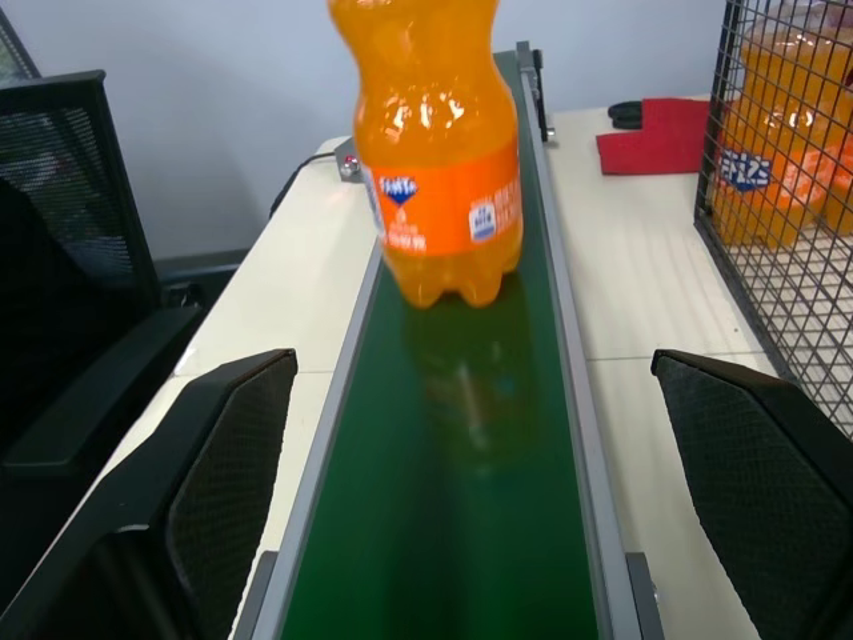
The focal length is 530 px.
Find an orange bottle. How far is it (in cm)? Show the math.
Location: (433, 155)
Endpoints: (361, 160), (517, 135)
Apparent span = √((517 - 361)² + (160 - 135)²) = 158 px
Actual span ≈ 6.1 cm
Distance from the camera = focal length · actual span / apparent span = 530 · 6.1 / 158 = 20.5 cm
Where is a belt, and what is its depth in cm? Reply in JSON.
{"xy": [455, 494], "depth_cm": 15.4}
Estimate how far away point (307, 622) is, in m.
0.131
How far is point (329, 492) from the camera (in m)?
0.162
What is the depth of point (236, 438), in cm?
7.2
